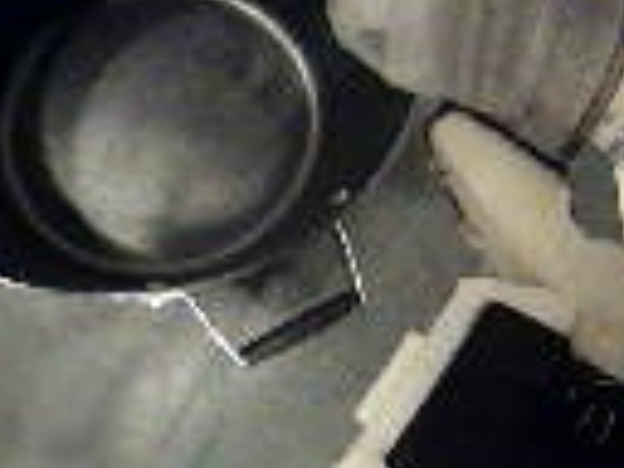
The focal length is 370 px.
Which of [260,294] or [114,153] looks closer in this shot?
[260,294]

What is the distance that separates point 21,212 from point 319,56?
0.23 meters

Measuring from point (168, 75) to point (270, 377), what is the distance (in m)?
0.25

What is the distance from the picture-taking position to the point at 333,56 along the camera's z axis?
10.58 inches

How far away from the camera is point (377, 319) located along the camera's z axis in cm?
32.3

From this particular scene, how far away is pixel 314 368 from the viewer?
0.30 metres

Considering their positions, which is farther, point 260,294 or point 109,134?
point 109,134

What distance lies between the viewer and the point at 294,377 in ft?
0.96

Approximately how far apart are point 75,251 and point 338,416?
247mm

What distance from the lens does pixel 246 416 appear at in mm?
279

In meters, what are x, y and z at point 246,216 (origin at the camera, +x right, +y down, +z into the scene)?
(-0.043, -0.012, 0.253)

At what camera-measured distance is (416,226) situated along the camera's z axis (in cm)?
33.4

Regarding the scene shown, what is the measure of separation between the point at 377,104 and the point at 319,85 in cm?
8.0

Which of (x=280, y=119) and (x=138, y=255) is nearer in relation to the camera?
(x=138, y=255)

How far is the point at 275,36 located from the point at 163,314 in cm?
23.0

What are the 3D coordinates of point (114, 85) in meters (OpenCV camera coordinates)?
(-0.137, -0.115, 0.255)

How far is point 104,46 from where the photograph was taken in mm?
255

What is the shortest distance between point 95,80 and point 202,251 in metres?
0.15

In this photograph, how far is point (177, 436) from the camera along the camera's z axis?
0.856 feet

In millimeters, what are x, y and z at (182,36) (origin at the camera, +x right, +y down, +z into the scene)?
(-93, -155, 273)

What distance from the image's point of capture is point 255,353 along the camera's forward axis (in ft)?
0.51
